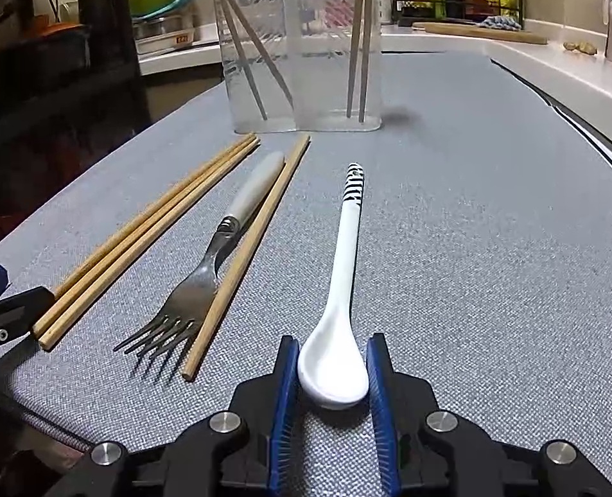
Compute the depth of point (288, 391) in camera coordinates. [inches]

About 3.7 in from the camera.

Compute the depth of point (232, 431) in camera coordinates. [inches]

About 3.0 in from the camera.

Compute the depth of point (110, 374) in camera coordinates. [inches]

About 5.3 in from the camera.

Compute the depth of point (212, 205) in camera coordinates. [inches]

About 9.5 in from the camera.

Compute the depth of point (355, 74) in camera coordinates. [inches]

About 12.4 in from the camera.

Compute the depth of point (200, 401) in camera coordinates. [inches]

About 4.8 in from the camera.

